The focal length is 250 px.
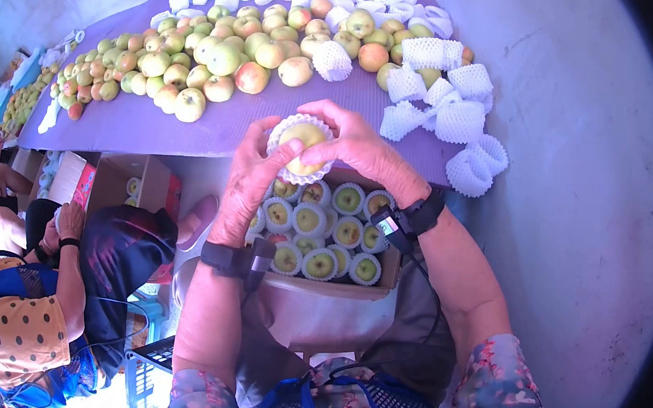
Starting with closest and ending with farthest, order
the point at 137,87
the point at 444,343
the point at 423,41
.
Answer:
the point at 444,343 → the point at 423,41 → the point at 137,87

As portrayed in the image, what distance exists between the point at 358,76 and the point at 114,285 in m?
0.690

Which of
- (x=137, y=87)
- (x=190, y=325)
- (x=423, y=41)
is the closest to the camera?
(x=190, y=325)

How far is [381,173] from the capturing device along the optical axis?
10.57 inches

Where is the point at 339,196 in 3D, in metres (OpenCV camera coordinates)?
(0.035, -0.018, 0.638)

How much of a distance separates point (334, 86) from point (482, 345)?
478 millimetres

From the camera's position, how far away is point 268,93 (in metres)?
0.441

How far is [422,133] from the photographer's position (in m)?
0.420

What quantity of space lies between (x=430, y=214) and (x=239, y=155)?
8.99 inches

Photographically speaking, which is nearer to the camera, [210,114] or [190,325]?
[190,325]

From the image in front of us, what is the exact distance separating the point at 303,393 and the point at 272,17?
70.7 cm

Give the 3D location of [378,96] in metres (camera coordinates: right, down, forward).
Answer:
(0.108, -0.210, 0.453)

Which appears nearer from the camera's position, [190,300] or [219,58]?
[190,300]

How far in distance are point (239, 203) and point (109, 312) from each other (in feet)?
1.525

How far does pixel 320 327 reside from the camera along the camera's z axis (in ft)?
2.348

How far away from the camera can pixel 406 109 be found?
1.217 ft

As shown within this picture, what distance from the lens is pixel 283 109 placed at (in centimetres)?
43.3

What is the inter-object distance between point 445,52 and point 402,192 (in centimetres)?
32.1

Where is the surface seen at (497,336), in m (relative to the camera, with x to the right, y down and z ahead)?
(0.185, 0.137, 0.187)

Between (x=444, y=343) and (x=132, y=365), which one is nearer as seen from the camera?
(x=444, y=343)

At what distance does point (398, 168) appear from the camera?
0.865 feet

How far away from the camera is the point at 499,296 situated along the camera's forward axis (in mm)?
239

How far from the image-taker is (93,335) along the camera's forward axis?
0.297 metres
